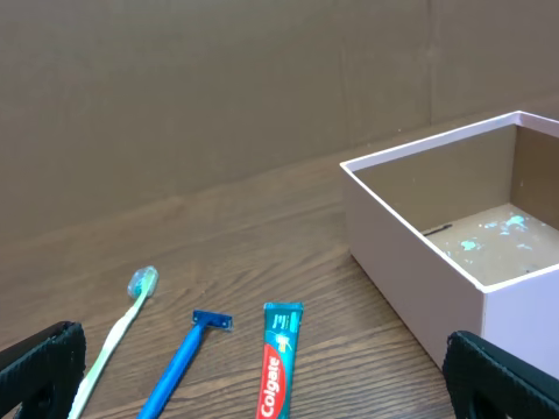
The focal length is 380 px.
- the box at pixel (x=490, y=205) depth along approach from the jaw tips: 30 centimeters
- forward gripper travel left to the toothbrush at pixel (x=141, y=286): 26 centimeters
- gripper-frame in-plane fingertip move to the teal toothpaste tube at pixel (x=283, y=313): 2 centimeters right, 15 centimeters down
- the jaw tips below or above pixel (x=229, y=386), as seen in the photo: above
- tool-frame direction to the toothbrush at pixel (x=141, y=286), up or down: down
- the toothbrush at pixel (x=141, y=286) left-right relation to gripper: left
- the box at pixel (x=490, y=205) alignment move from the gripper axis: 24 centimeters right, 10 centimeters down
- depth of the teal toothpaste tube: 33 centimeters
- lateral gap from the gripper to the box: 24 centimeters right
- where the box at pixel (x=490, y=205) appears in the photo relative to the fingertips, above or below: above
